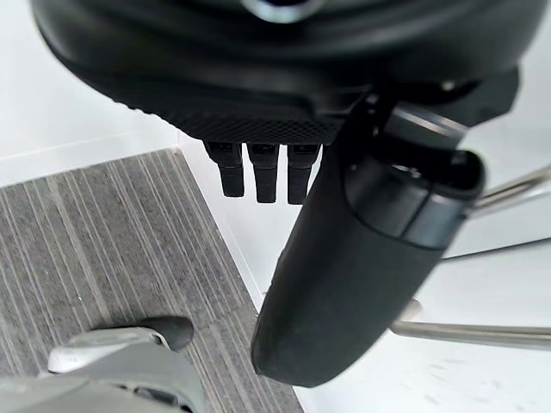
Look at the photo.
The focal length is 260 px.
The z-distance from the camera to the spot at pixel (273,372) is 7.3 centimeters.
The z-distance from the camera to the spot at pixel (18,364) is 44.5 centimeters.
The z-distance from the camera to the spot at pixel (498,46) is 4.4 centimeters.
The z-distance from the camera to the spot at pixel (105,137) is 51.4 centimeters.
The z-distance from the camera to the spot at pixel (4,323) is 45.5 centimeters.
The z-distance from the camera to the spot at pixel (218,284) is 60.2 centimeters.
